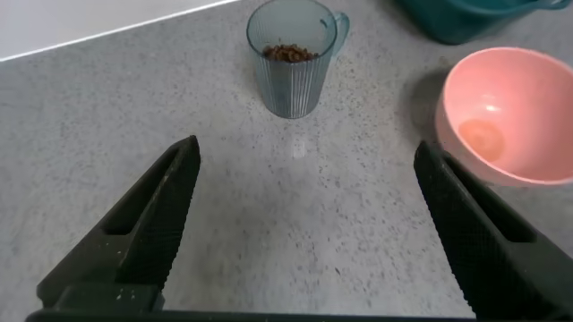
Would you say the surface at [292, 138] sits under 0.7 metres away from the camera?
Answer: Yep
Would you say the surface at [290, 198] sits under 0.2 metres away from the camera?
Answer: Nope
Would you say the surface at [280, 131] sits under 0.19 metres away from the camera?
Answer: Nope
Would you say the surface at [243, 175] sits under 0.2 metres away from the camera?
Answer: Nope
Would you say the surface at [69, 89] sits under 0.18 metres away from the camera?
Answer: Nope
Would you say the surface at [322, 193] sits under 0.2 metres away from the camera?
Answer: Nope
